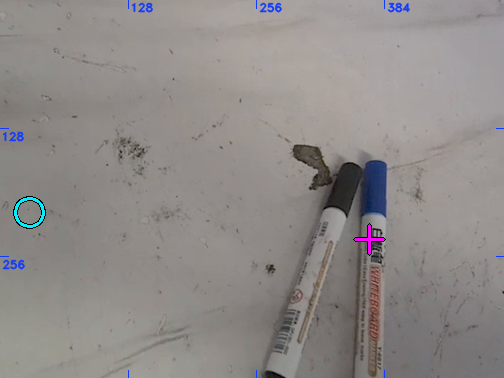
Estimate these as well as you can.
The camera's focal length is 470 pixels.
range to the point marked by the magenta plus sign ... 30.7 cm
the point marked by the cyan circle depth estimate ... 20.5 cm
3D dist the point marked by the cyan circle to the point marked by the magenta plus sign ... 19.8 cm
